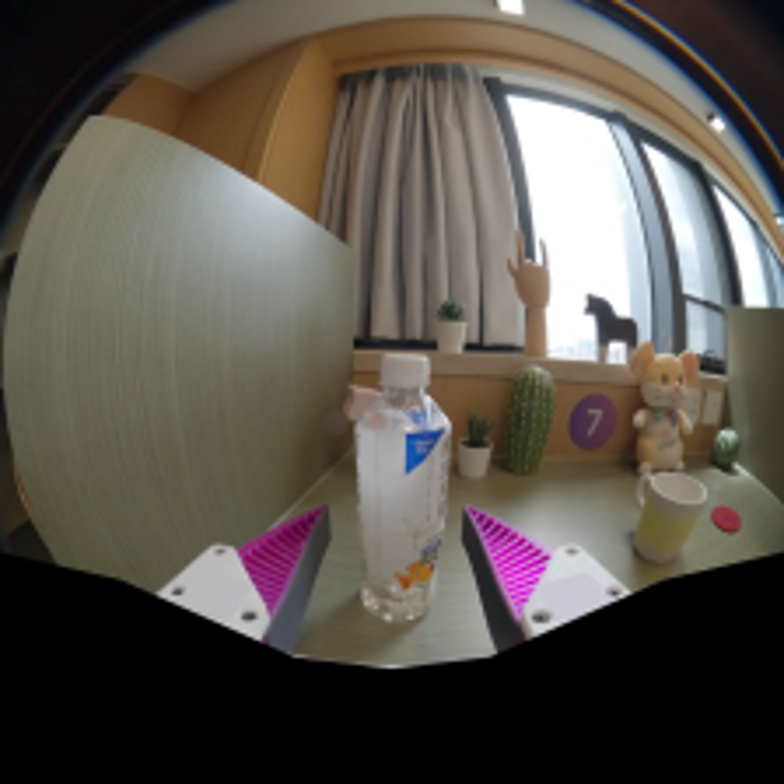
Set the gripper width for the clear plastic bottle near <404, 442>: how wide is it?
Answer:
56 mm
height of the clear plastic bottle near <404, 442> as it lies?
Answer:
213 mm
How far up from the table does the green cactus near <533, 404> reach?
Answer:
174 mm
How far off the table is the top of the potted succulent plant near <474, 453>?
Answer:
102 mm
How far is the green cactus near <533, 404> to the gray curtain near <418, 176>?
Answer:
761 mm
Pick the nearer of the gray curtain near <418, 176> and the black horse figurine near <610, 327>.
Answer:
The black horse figurine
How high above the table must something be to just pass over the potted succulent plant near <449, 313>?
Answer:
298 mm
